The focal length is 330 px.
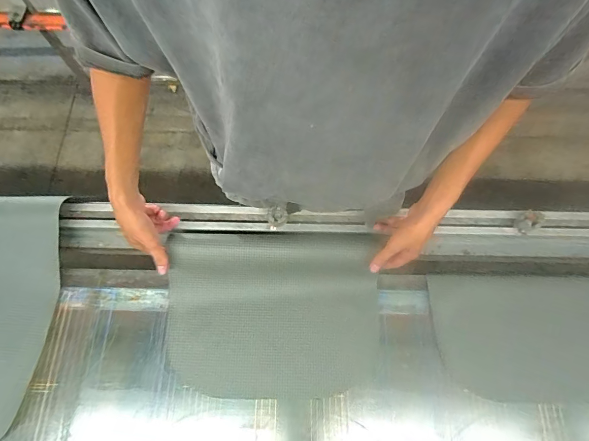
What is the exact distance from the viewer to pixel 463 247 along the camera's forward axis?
64.2cm

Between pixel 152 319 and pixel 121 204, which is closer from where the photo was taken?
pixel 121 204

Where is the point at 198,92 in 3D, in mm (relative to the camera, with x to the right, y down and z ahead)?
(-106, -142, 364)

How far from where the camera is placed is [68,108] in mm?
1628

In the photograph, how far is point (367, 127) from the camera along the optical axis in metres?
0.35

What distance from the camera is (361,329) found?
1.967 feet

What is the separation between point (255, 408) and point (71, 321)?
0.37m

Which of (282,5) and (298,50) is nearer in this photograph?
(282,5)

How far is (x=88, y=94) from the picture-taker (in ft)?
5.55

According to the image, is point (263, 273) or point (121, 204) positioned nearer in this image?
point (121, 204)

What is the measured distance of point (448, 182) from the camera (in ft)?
1.53

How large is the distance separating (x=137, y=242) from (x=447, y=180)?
49.1cm

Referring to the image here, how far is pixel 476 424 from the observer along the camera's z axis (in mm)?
554

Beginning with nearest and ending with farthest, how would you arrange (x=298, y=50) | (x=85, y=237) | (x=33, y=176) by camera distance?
(x=298, y=50), (x=85, y=237), (x=33, y=176)

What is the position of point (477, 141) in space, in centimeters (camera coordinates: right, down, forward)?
(24.3, -10.4, 43.2)

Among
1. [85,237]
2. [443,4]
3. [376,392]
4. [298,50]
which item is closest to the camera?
[443,4]

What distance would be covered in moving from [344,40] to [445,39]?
7.8 cm

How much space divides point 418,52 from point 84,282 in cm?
65.5

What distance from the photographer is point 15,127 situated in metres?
1.56

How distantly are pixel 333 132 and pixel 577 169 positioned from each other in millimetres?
1799

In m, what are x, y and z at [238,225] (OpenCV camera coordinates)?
(-0.105, 0.011, 0.621)

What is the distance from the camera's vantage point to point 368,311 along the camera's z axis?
0.61 m

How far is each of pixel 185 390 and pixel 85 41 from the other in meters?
0.53
